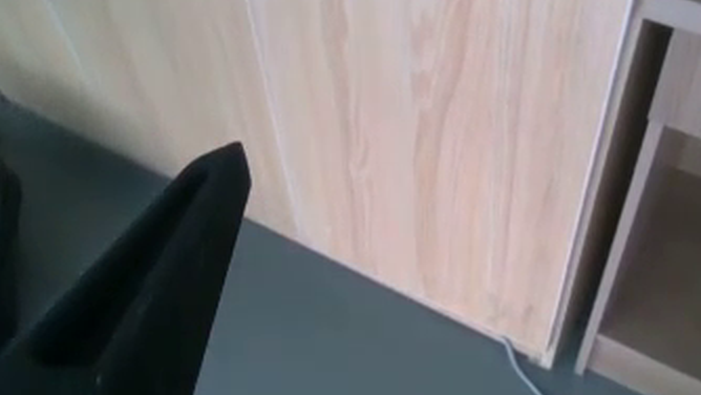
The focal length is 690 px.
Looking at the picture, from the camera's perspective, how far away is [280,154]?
1.027m

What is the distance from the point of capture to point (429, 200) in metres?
0.898

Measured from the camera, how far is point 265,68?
907 millimetres

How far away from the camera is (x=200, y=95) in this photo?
1.041 metres

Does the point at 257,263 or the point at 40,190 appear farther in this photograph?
the point at 40,190

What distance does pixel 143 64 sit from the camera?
42.31 inches

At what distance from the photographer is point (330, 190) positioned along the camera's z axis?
3.336 ft

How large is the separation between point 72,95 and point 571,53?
0.958 meters

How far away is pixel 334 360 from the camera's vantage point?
1.122 meters

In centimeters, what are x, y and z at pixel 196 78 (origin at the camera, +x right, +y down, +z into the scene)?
(-21.4, -16.7, 101.7)

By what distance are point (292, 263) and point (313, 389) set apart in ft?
0.776

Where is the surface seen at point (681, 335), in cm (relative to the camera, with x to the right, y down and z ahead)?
(48.2, 20.3, 95.4)

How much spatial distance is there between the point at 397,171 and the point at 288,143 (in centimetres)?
18.3

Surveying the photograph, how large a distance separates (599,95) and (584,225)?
7.64 inches

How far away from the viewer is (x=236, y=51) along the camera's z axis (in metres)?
0.918

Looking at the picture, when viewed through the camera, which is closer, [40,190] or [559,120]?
[559,120]

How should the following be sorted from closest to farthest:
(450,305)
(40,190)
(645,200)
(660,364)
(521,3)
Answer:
(521,3) < (645,200) < (660,364) < (450,305) < (40,190)

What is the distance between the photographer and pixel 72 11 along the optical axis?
108.6 cm

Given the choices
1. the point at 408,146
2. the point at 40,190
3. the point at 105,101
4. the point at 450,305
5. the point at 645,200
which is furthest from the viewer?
the point at 40,190

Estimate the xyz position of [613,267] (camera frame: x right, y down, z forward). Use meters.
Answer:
(0.331, 0.090, 0.833)

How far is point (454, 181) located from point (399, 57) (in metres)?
0.178

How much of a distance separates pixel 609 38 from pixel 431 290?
1.811 feet

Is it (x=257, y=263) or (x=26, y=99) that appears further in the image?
(x=26, y=99)
